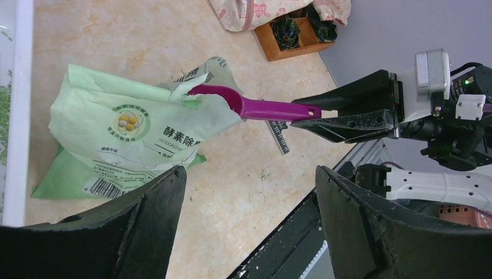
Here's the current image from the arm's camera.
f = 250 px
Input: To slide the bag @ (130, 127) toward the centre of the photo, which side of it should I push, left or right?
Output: left
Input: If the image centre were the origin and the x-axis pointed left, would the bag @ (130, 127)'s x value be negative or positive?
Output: positive
